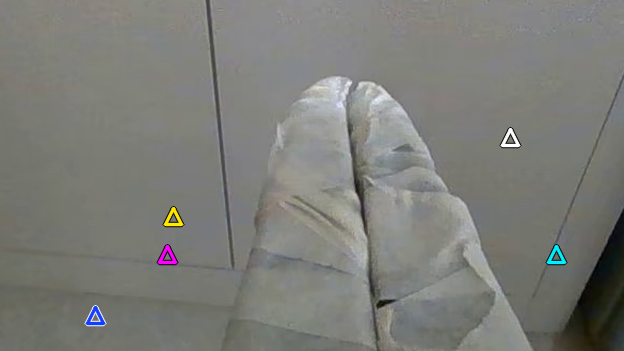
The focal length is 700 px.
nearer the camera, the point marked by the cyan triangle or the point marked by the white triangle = The point marked by the white triangle
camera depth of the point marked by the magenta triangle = 1133 mm
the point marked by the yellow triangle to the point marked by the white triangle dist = 506 mm
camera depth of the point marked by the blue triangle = 1217 mm
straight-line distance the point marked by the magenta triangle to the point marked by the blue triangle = 203 mm
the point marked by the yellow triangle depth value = 1060 mm
